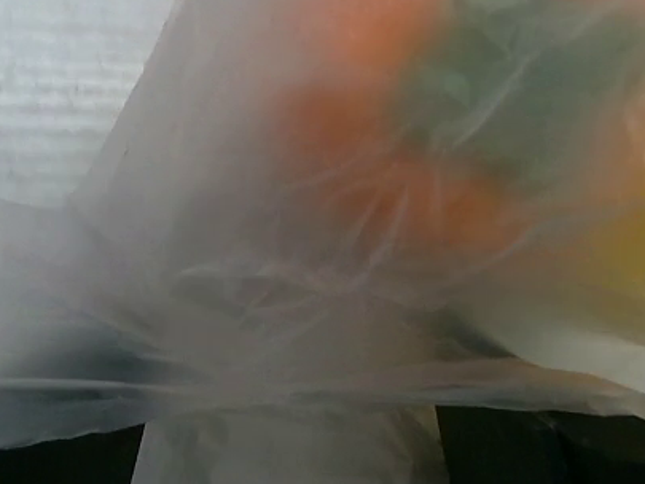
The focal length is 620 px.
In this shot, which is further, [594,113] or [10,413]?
[594,113]

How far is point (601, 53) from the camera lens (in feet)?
0.503

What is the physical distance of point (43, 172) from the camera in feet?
0.486

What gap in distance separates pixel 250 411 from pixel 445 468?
43 mm

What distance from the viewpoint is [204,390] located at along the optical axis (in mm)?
135

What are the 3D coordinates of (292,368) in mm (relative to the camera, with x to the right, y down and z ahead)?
(-7, 28, 137)

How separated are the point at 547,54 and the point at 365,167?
2.07 inches

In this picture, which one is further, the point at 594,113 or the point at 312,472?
the point at 594,113

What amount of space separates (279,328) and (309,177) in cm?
3.5

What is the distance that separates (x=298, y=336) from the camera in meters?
0.139

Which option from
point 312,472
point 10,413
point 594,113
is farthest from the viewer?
point 594,113

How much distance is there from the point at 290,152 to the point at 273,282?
30 millimetres

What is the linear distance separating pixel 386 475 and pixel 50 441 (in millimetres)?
70

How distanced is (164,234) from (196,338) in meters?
0.025

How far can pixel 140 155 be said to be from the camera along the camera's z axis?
14.7 cm

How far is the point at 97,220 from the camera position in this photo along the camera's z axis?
146mm

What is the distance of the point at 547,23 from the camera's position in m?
0.150

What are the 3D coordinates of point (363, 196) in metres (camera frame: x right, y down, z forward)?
(0.010, -0.010, 0.144)

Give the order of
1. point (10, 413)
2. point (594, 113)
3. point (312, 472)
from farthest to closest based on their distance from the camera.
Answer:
1. point (594, 113)
2. point (312, 472)
3. point (10, 413)

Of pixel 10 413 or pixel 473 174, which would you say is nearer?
pixel 10 413

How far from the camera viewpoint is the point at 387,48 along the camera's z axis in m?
0.147

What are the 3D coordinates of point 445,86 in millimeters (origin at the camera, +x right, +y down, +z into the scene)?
(29, -36, 147)

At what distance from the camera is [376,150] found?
5.71 inches
